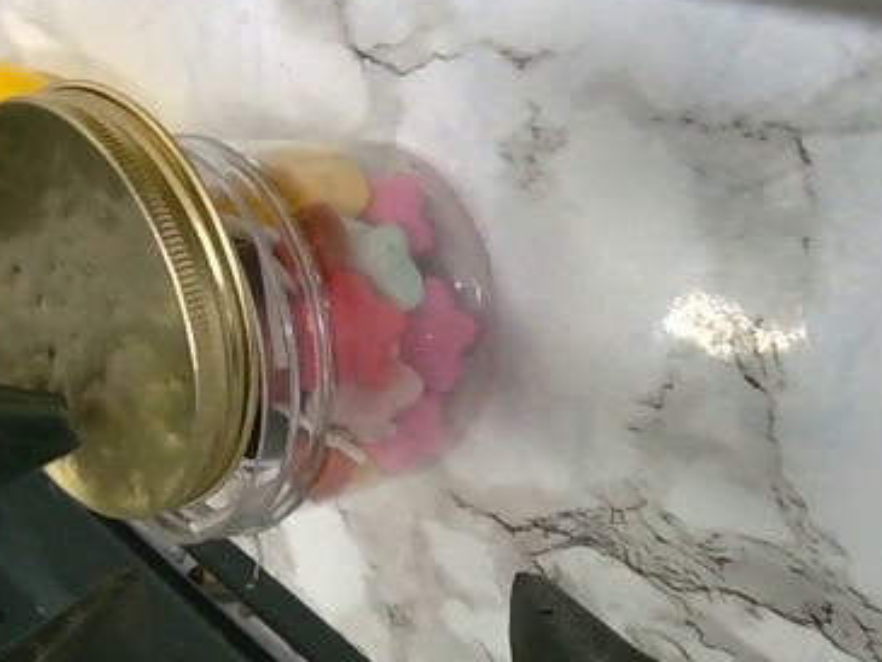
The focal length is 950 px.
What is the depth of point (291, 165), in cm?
18.8
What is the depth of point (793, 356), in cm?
16.6
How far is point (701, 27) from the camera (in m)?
0.164
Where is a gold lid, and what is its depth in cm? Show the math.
Pixel: (107, 300)
Endpoints: (46, 91), (168, 510)
Span in pixels = √((168 − 46)² + (510 − 91)²) = 436 px
Real span ≈ 7.8 cm
Depth = focal length × real span / span in pixels = 950 × 7.8 / 436 = 17.0 cm
